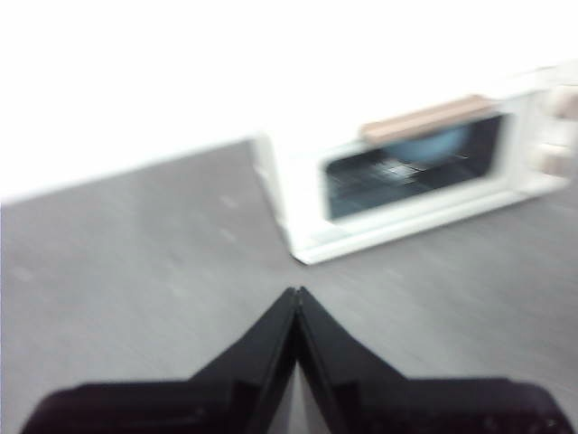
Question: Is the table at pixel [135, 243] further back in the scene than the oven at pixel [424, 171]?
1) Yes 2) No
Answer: 1)

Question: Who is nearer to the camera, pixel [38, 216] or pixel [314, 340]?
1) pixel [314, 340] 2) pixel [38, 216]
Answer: 1)

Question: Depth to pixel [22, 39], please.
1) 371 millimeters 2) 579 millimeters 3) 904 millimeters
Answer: 2)

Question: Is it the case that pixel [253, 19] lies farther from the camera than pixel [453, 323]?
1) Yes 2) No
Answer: 1)

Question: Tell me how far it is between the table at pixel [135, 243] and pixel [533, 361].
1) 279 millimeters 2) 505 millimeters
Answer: 2)

